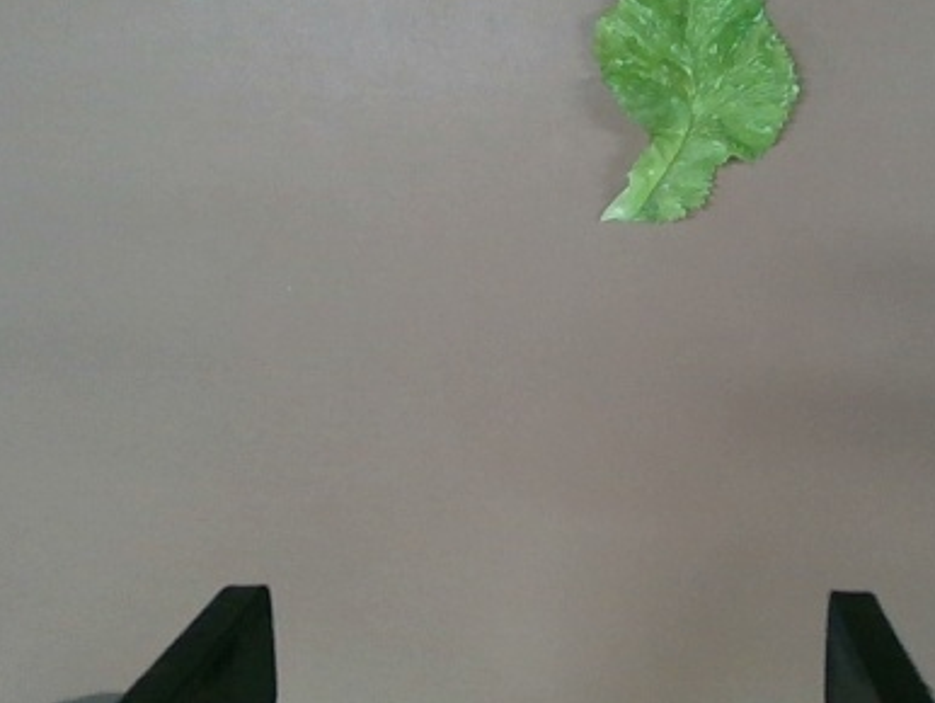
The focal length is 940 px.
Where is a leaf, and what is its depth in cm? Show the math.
Position in the image: (693, 59)
Endpoints: (619, 100), (798, 90)
Size in pixels = √((798 − 619)² + (100 − 90)²) = 179 px
Actual size ≈ 11.2 cm
Depth = focal length × actual size ÷ size in pixels = 940 × 11.2 ÷ 179 = 58.8 cm
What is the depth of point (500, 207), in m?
0.619
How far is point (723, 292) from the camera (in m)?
0.617
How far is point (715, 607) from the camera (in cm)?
65.6
